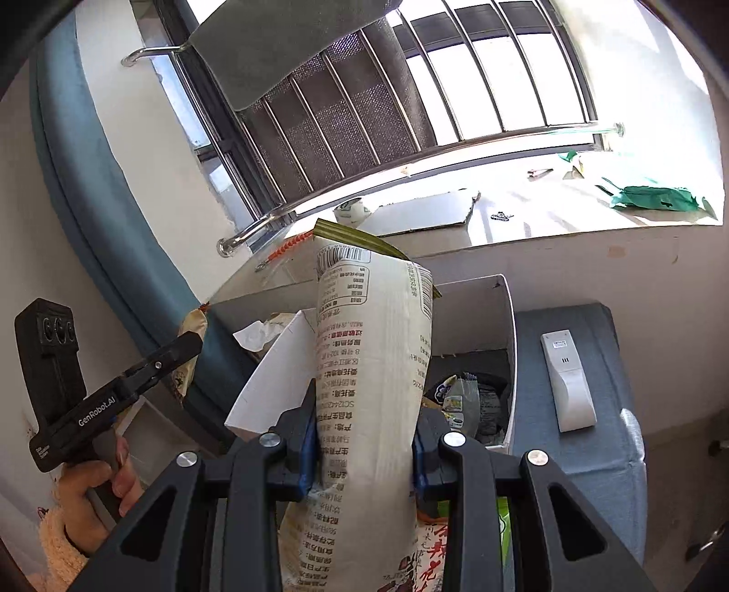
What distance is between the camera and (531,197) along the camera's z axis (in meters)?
0.411

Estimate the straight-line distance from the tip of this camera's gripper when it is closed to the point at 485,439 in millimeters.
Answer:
190

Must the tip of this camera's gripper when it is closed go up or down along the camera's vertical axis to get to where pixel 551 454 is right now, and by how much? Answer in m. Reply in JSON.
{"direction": "down", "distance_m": 0.105}

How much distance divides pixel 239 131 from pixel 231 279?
0.593 metres

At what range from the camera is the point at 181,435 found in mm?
866

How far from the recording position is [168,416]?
0.824 m

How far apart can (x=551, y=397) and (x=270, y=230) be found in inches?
43.01

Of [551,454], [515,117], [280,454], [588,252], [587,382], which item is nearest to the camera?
[280,454]

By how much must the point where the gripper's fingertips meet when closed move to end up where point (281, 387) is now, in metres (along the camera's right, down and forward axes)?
(-0.106, 0.062, 0.231)

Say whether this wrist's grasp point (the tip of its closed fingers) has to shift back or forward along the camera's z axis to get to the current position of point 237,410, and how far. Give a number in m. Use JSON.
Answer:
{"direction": "forward", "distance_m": 0.164}

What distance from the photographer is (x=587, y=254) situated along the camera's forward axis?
0.939 feet

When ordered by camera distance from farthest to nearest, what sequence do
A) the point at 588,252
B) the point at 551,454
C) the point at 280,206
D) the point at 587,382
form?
the point at 280,206 > the point at 588,252 > the point at 587,382 > the point at 551,454

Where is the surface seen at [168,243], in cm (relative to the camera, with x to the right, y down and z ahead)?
(-52.8, -19.7, 62.7)

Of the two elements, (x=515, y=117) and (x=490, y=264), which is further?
(x=515, y=117)

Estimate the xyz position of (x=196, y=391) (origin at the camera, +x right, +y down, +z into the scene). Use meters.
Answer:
(-0.478, 0.226, 0.702)

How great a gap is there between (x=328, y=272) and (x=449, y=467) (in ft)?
0.280

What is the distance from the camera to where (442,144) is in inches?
25.57

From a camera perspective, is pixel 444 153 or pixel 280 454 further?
pixel 444 153

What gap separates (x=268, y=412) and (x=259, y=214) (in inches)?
32.78

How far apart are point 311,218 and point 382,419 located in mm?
997

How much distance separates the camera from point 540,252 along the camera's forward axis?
1.043 feet

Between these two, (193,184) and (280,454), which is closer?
(280,454)

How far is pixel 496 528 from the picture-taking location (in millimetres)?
41

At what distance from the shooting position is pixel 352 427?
0.082 meters

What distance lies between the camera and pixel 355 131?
2.264 ft

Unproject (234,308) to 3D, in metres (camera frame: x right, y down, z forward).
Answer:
(-0.305, -0.016, 0.641)

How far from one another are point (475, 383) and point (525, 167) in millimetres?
624
